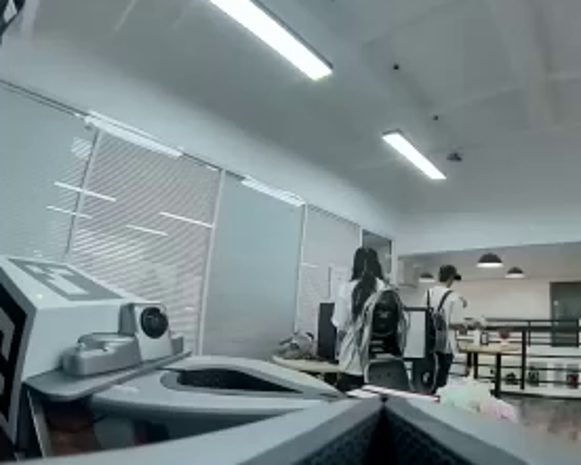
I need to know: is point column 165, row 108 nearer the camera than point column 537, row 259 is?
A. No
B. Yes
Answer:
B
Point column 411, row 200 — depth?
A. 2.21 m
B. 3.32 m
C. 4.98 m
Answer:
C
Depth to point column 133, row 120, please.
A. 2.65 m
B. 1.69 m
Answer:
A
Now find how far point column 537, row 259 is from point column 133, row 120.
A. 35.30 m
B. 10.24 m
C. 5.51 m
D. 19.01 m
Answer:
C
